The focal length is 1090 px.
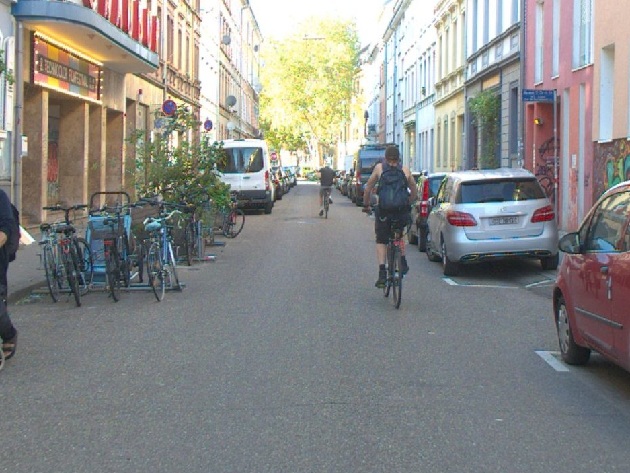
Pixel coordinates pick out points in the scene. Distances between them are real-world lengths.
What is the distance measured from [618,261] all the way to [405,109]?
61.7 metres

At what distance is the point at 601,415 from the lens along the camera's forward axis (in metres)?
7.10

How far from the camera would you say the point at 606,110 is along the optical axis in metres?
21.7

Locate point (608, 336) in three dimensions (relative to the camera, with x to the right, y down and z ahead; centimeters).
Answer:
(209, 68, 776)

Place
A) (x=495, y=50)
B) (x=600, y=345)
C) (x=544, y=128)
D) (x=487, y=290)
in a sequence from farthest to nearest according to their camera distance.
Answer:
(x=495, y=50), (x=544, y=128), (x=487, y=290), (x=600, y=345)

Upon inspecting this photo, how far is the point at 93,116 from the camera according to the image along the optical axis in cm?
2966

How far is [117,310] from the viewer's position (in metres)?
12.3

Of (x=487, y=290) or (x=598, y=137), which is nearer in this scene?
(x=487, y=290)

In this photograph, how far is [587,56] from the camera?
23.8m

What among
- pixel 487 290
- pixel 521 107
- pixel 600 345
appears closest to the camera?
pixel 600 345

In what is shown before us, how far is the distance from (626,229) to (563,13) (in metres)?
19.3

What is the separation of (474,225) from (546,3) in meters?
13.1

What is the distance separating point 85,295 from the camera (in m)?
12.8

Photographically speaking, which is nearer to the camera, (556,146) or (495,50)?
(556,146)

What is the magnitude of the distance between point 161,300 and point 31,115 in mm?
11705

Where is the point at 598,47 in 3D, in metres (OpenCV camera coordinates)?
(5.83, -3.70, 22.04)

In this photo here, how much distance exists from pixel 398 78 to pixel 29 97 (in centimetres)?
5441

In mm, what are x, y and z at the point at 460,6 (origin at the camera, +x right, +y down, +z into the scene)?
(5958, -8959, 43849)

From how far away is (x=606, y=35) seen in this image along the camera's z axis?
21.4m

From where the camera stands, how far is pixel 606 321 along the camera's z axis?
7.79m

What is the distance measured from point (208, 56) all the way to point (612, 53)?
4184 centimetres

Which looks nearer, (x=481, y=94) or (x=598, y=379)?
(x=598, y=379)

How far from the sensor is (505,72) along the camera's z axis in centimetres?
3354
